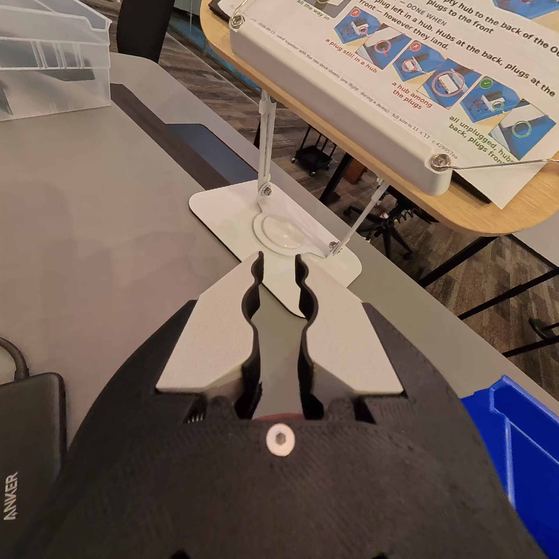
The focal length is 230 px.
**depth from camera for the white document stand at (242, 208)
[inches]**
13.0in

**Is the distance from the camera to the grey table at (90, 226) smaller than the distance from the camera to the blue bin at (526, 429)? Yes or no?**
no

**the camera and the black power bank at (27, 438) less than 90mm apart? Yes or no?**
no

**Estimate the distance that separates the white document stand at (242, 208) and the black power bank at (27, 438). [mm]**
289mm

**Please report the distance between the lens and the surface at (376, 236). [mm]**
1924mm

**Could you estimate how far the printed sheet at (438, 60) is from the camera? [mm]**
168mm

